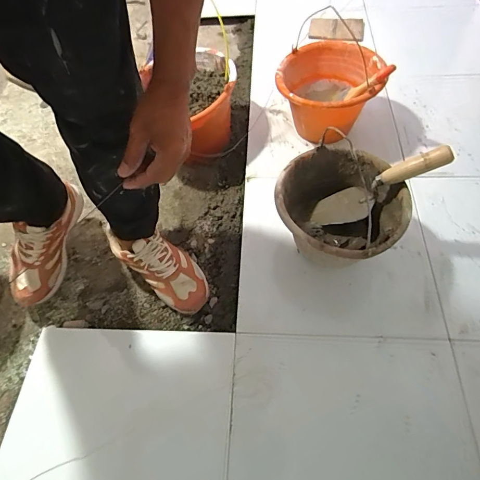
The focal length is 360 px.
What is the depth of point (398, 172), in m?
0.670
